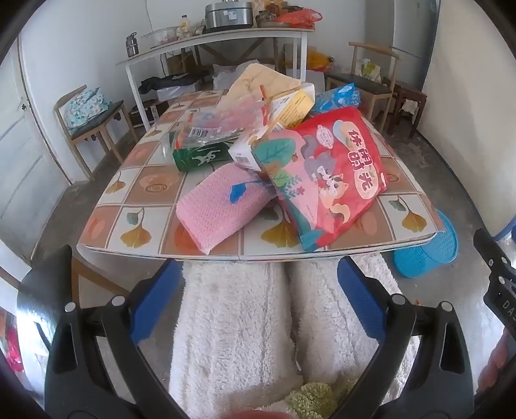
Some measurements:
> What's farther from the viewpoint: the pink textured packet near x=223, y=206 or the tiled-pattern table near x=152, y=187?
tiled-pattern table
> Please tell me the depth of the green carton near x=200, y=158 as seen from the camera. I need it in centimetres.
29.5
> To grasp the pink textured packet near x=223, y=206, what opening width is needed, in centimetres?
10.6
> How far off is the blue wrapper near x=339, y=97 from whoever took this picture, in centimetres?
24.0
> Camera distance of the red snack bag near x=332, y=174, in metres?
0.216
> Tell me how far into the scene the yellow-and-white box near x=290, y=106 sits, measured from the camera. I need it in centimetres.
22.8
